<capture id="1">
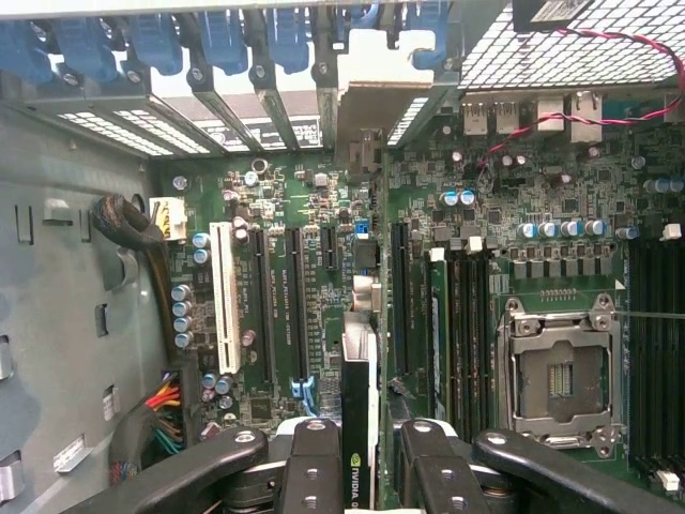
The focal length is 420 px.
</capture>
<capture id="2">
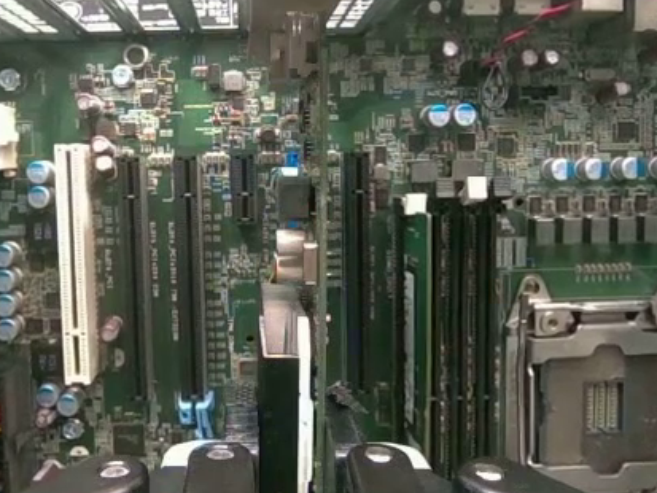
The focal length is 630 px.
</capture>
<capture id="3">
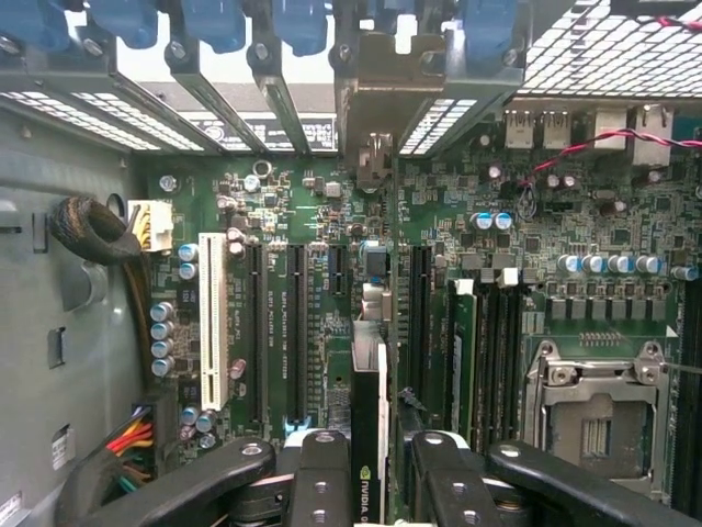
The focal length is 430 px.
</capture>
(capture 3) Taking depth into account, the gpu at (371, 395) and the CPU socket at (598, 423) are 169 millimetres apart.
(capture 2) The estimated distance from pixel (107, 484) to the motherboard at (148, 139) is 153 millimetres.
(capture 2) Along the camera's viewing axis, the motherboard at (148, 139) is 223 millimetres out.
